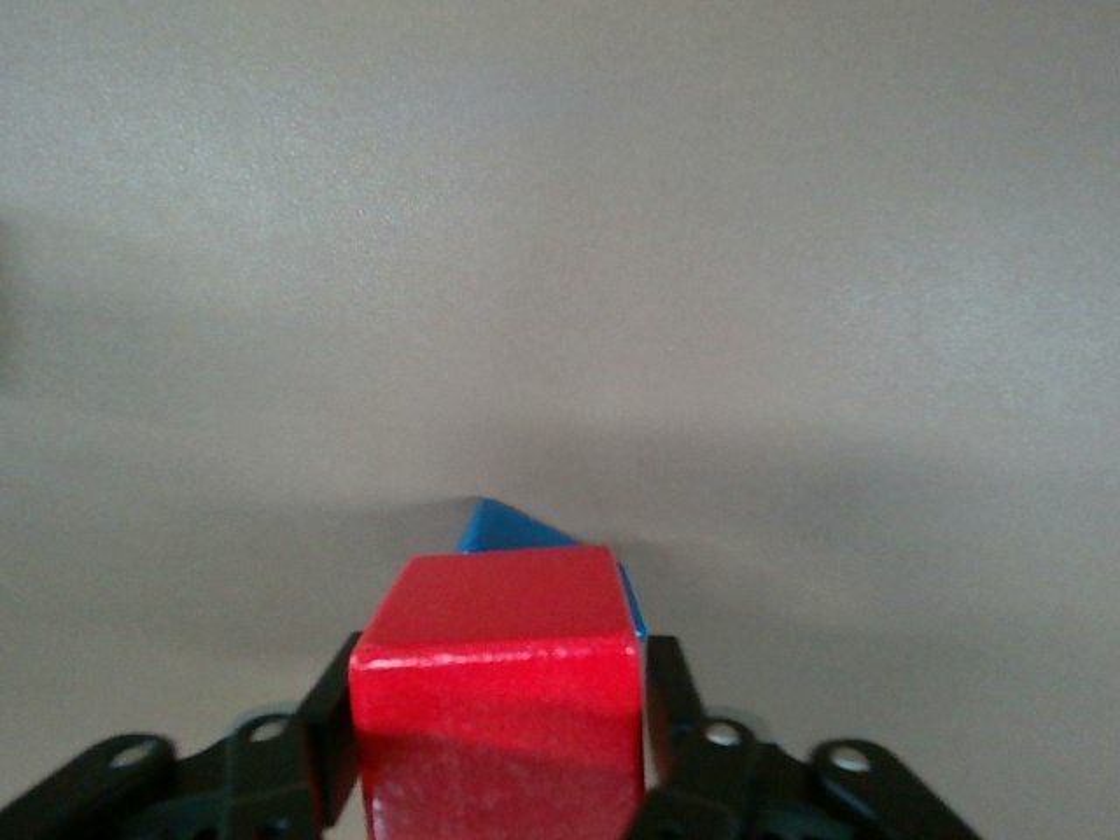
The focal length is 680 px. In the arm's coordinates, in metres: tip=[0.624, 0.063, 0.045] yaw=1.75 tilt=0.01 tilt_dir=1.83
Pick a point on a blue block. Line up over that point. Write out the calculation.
Blue block: at (499, 525)
Where the gripper would land: (519, 669)
Gap right in the picture ≈ -0.008 m
Gap up in the picture ≈ 0.025 m
Picture right, in the arm's axes = (cos(yaw), sin(yaw)) = (cos(1.75), sin(1.75)) = (-0.178, 0.984)
Picture up, in the arm's axes = (-sin(yaw), cos(yaw)) = (-0.984, -0.178)
Move = gap right · picture right + gap up · picture up = -0.008 · (-0.178, 0.984) + 0.025 · (-0.984, -0.178) = (-0.023, -0.012) m
Target = tip + move = (0.624, 0.063) + (-0.023, -0.012) = (0.601, 0.051) m
Distance to move = √((-0.023)² + (-0.012)²) = 0.026 m
Lined up before moving (within 0.02 m)? 0.026 ≥ 0.02, so no
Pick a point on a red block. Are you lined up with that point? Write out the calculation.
Red block: at (496, 665)
Where the gripper would land: (519, 669)
Gap right in the picture ≈ -0.002 m
Gap up in the picture ≈ 0.021 m
Picture right, in the arm's axes = (cos(yaw), sin(yaw)) = (cos(1.75), sin(1.75)) = (-0.178, 0.984)
Picture up, in the arm's axes = (-sin(yaw), cos(yaw)) = (-0.984, -0.178)
Move = gap right · picture right + gap up · picture up = -0.002 · (-0.178, 0.984) + 0.021 · (-0.984, -0.178) = (-0.020, -0.006) m
Target = tip + move = (0.624, 0.063) + (-0.020, -0.006) = (0.604, 0.057) m
Distance to move = √((-0.020)² + (-0.006)²) = 0.021 m
Lined up (within 0.02 m)? 0.021 ≥ 0.02, so no
